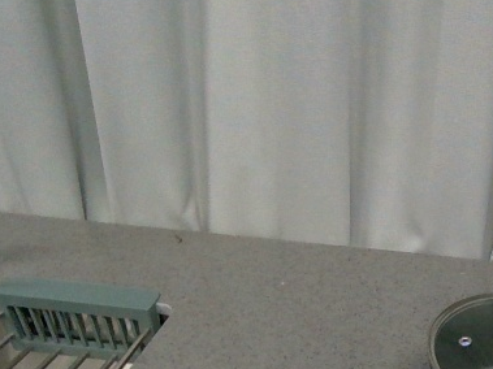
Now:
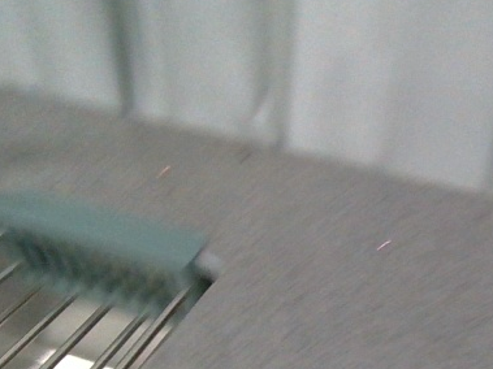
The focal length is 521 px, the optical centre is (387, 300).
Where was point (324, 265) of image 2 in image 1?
[243, 299]
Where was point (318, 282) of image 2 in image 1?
[240, 308]
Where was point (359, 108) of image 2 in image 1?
[257, 199]
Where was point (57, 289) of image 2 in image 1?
[43, 349]
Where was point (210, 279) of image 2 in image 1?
[165, 316]
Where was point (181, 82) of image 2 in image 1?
[129, 194]
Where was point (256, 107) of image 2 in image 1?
[185, 205]
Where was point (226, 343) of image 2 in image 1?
[183, 348]
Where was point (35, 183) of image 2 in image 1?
[26, 273]
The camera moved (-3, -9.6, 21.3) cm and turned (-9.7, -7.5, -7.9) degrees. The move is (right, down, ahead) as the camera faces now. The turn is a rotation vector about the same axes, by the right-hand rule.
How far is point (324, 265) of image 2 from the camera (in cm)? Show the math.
In image 1: (243, 299)
Lens distortion: small
With the camera's turn undone = (243, 299) rotated by (9.7, 7.5, 7.9) degrees = (320, 196)
Parallax in y = 196 - 265 = -69 px
Pixels from centre = 196 - 300 = -104 px
Depth = (focal length * move down - pixels from centre * move ahead) / parallax = (521 * (-9.6) - (-104) * 21.3) / (-69) = (-5001.6 - (-2215.2)) / (-69) = -2786.4 / (-69) = 40.4 cm
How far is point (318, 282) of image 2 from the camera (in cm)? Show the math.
In image 1: (240, 308)
Lens distortion: small
With the camera's turn undone = (240, 308) rotated by (9.7, 7.5, 7.9) degrees = (316, 205)
Parallax in y = 205 - 282 = -77 px
Pixels from centre = 205 - 300 = -95 px
Depth = (focal length * move down - pixels from centre * move ahead) / parallax = (521 * (-9.6) - (-95) * 21.3) / (-77) = (-5001.6 - (-2023.5)) / (-77) = -2978.1 / (-77) = 38.7 cm
